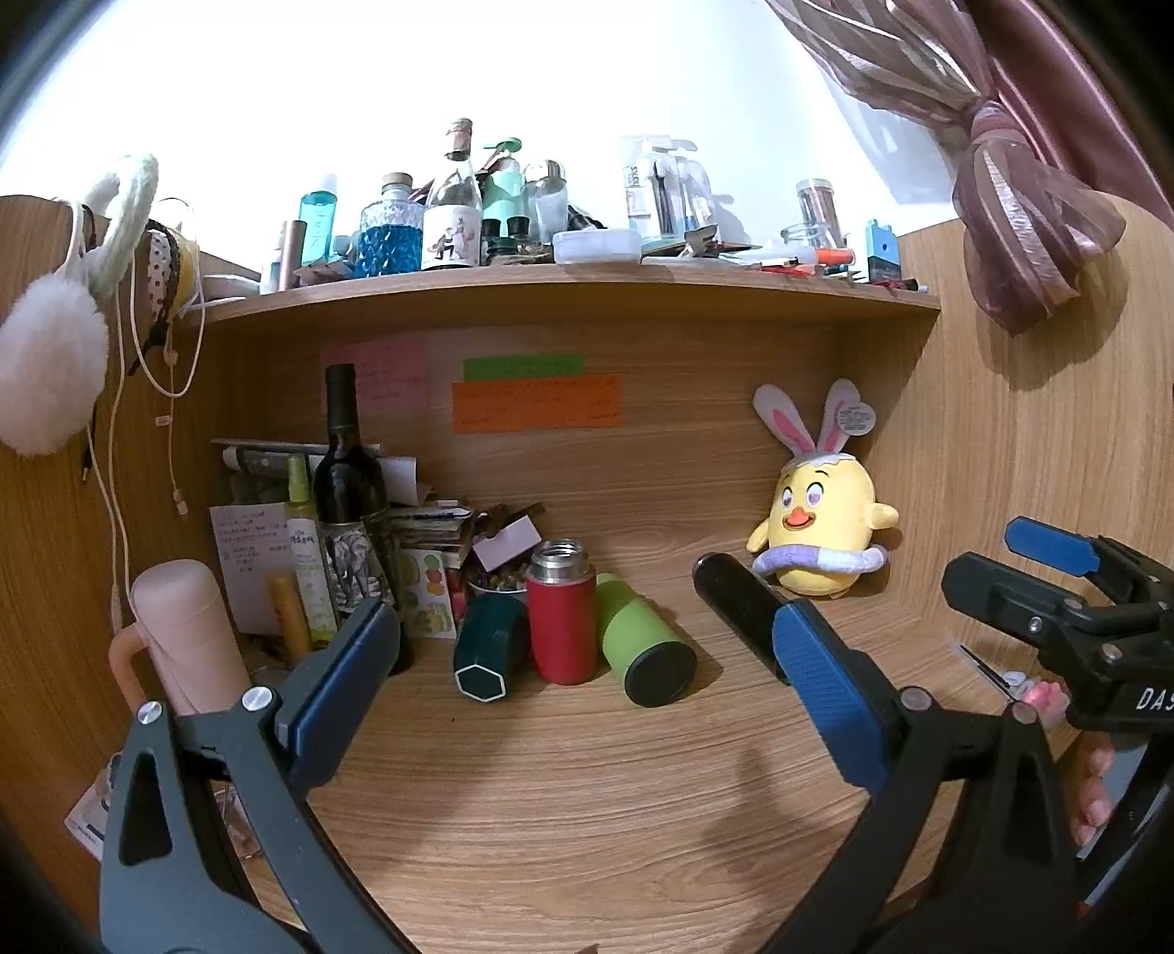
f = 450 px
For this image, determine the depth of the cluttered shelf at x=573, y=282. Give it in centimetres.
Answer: Maybe 32.2 cm.
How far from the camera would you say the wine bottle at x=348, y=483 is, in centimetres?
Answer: About 35.5 cm.
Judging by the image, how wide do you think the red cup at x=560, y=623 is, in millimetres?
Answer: That'd be about 58 mm.
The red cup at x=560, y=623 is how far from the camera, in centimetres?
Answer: The red cup at x=560, y=623 sits about 36.9 cm away.
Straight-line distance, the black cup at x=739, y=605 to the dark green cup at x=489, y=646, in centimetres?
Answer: 24.5 cm or so.
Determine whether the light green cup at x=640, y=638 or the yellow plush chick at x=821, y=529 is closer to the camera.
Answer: The light green cup, it seems.
